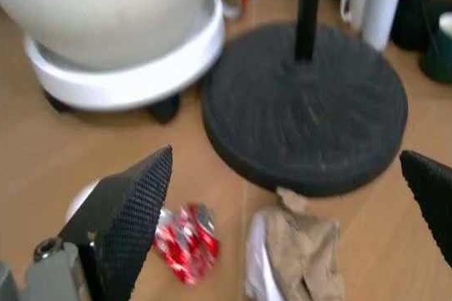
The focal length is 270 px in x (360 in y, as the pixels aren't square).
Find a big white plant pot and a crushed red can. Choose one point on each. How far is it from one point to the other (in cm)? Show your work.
Big white plant pot: pixel (104, 8), depth ≈ 42.0 cm
Crushed red can: pixel (187, 242), depth ≈ 37.6 cm
Offset across the image ≈ 30.2 cm
Depth offset = 42.0 − 37.6 = 4.4 cm
Distance = √(offset across the image² + depth offset²) = √(30.2² + 4.4²) = 30.5 cm
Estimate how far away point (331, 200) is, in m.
0.438
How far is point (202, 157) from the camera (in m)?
0.492
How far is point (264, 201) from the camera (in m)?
0.439
